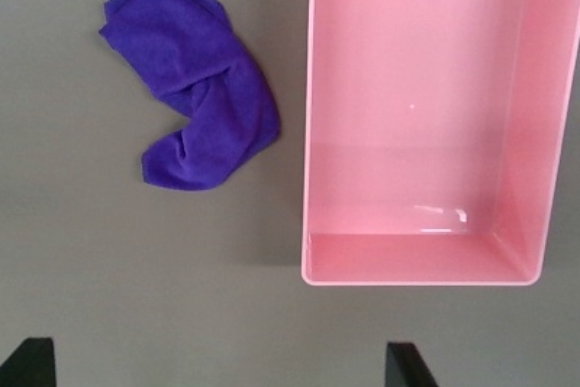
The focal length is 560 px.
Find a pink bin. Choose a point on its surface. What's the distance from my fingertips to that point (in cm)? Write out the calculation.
Where the fingertips would meet: pixel (226, 352), depth ≈ 16.4 cm
Pink bin: pixel (441, 51), depth ≈ 59.3 cm
Forward = object depth − fingertip depth = 59.3 − 16.4 = 42.9 cm
Right of the fingertips ≈ 20.0 cm
Down from the fingertips ≈ -16.3 cm
Total distance = √(forward² + right² + down²) = √(42.9² + 20.0² + (-16.3)²) = 50.1 cm
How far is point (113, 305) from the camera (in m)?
0.69
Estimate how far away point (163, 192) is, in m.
0.64
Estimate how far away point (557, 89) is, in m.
0.52
